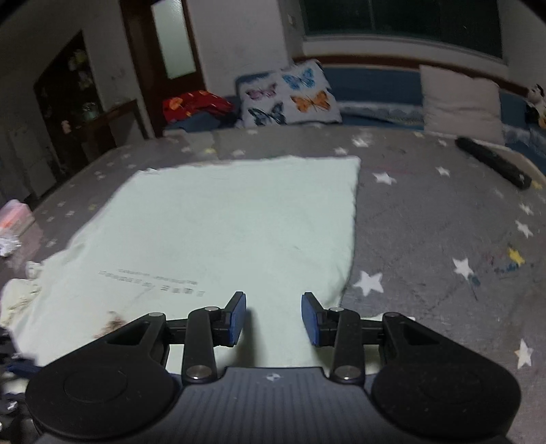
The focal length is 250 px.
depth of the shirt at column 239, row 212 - 31.3 cm
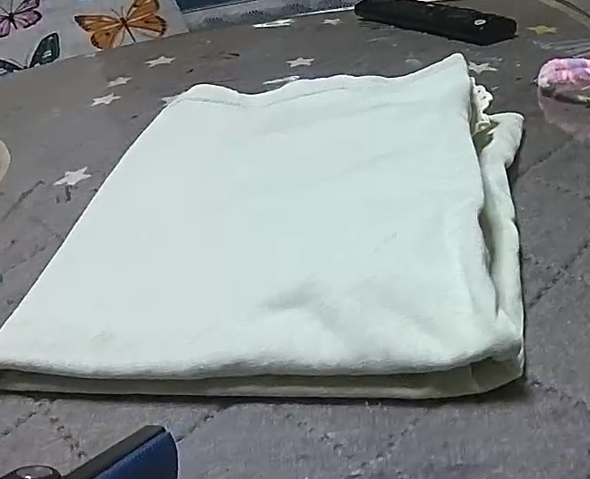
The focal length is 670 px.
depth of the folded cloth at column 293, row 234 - 23.7 cm
